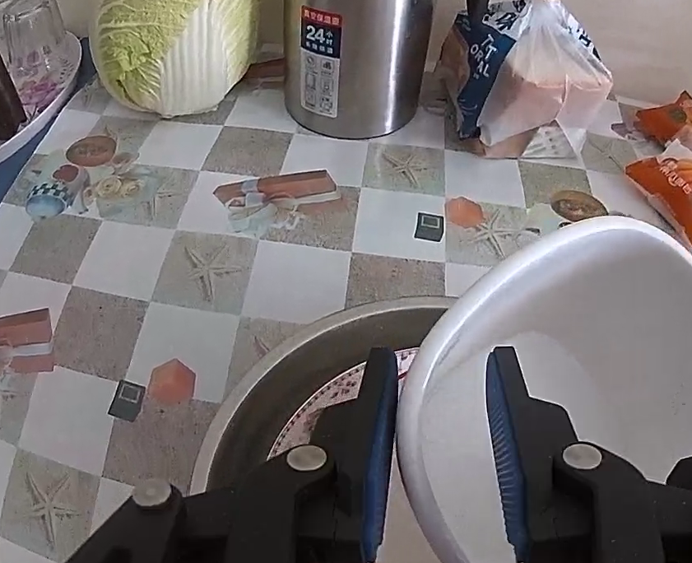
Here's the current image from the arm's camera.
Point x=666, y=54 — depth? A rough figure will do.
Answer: 0.44 metres.
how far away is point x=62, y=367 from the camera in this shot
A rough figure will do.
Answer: 0.29 metres.
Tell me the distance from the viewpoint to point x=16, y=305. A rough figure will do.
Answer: 0.32 metres.
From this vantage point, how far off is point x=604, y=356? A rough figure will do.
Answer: 0.15 metres.
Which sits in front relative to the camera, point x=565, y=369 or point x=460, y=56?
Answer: Point x=565, y=369.
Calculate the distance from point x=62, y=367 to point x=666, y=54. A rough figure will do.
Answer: 0.64 metres.
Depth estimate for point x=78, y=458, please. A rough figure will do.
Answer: 0.26 metres.
